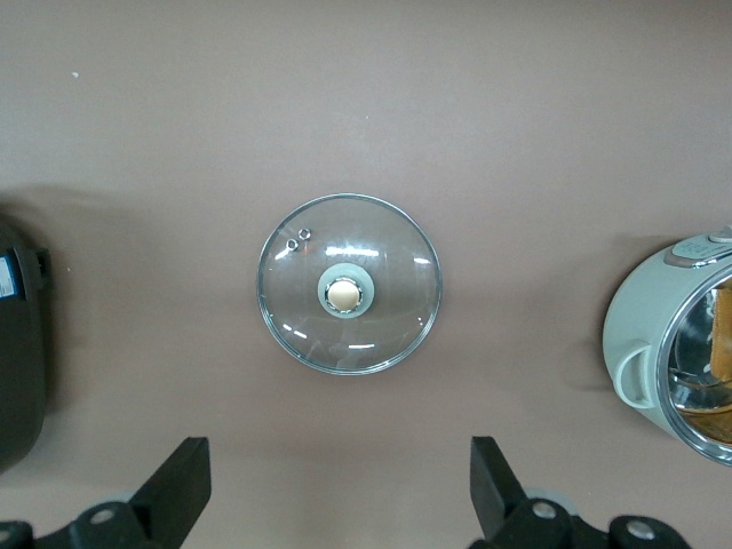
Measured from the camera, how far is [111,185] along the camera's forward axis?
0.565 metres

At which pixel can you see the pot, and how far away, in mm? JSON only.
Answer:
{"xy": [675, 360], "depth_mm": 497}

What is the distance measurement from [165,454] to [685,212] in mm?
772

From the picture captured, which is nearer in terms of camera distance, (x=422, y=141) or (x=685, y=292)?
(x=685, y=292)

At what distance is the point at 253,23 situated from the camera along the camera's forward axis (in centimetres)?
52.9

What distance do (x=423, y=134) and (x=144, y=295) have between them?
16.56 inches

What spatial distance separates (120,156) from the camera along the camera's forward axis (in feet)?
1.832

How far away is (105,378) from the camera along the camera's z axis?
2.000ft

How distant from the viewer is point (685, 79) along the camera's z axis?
530mm

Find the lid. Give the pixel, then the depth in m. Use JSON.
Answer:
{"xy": [349, 285], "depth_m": 0.535}

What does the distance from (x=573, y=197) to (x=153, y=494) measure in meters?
0.565

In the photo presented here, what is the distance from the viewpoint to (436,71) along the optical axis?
534 mm

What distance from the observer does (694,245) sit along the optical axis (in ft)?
1.662

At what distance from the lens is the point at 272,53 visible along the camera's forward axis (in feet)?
1.752

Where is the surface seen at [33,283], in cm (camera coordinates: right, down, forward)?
(-41.5, 0.4, 54.3)

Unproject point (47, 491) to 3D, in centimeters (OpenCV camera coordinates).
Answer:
(-46.9, 30.9, 64.1)

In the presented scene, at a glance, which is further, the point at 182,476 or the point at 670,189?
the point at 670,189

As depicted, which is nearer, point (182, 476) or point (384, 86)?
point (182, 476)

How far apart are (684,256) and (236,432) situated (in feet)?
1.984
